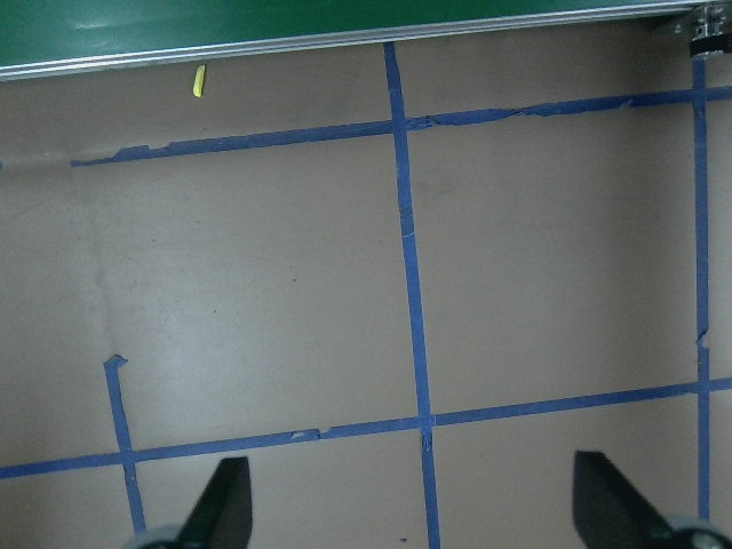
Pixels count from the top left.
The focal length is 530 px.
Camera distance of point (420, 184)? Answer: 41.9 centimetres
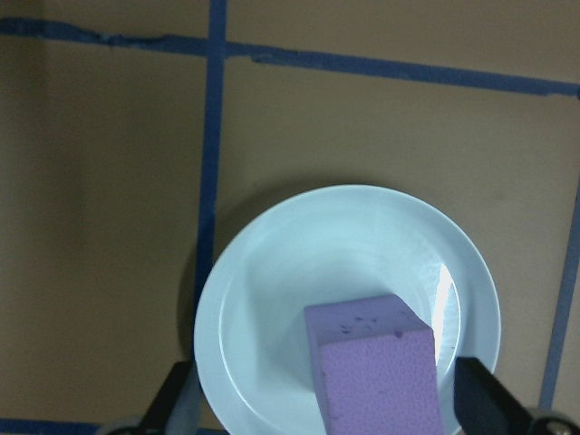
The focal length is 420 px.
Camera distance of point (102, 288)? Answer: 25.9 centimetres
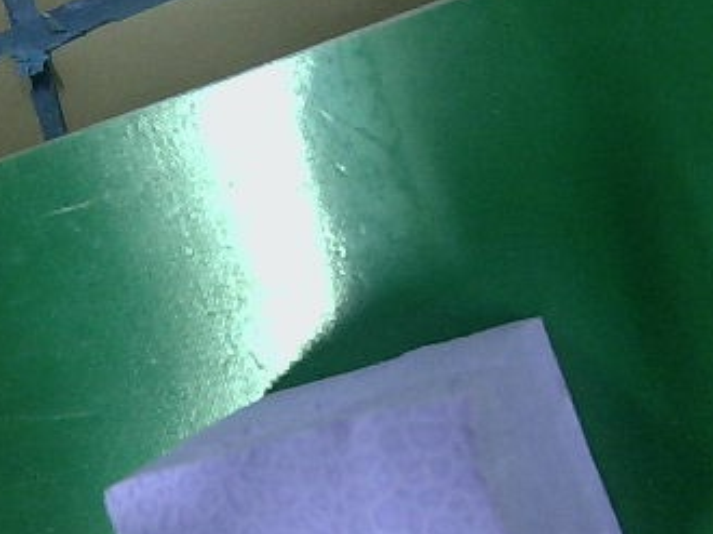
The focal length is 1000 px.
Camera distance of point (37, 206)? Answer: 21.0 centimetres
